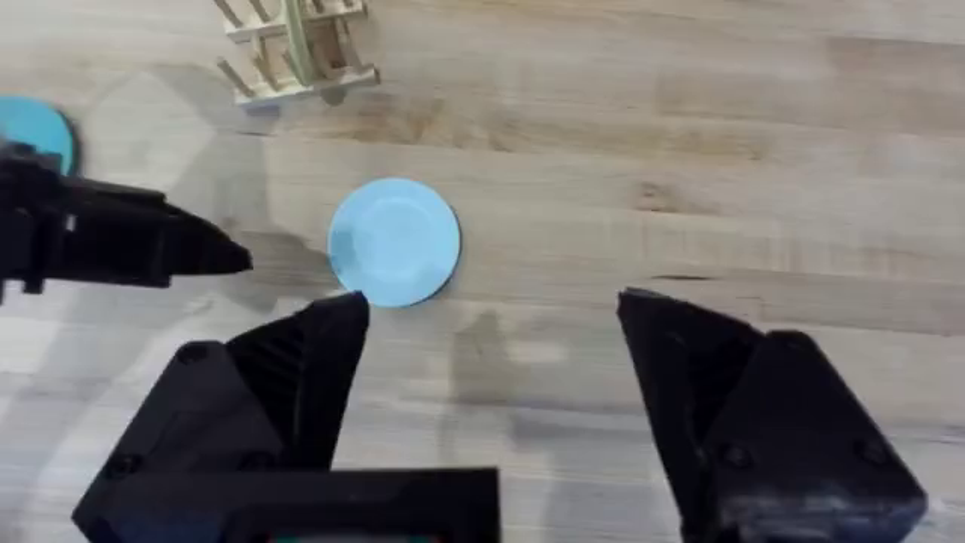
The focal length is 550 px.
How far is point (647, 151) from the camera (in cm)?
50.1
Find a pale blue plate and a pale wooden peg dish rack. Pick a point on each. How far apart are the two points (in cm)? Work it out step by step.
Pale blue plate: pixel (394, 233), depth ~ 48.5 cm
Pale wooden peg dish rack: pixel (306, 29), depth ~ 43.4 cm
Offset across the image ~ 16.9 cm
Depth offset = 48.5 - 43.4 = 5.1 cm
Straight-line distance = sqrt(offset across the image**2 + depth offset**2) = sqrt(16.9**2 + 5.1**2) = 17.7 cm
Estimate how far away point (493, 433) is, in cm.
46.6
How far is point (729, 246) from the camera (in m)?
0.49
